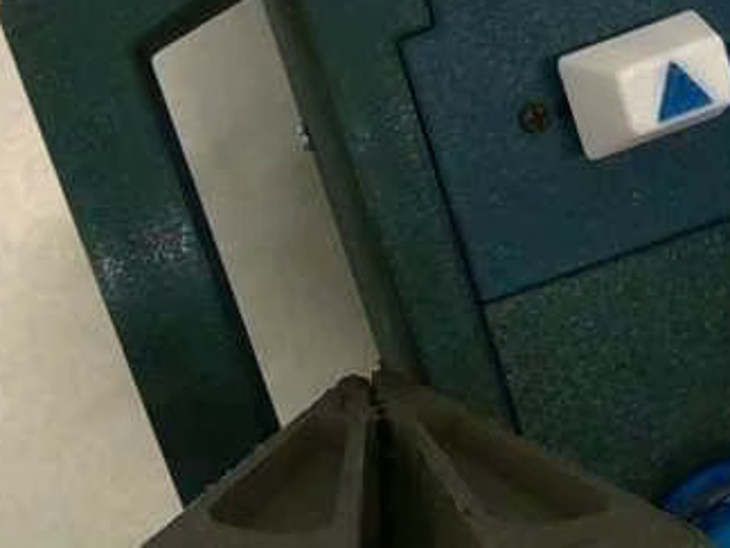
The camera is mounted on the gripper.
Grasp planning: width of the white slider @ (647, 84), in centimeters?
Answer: It measures about 1.4 centimeters.
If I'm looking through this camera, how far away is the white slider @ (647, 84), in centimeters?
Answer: Maybe 11.9 centimeters.
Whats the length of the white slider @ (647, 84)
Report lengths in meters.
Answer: close to 0.020 meters
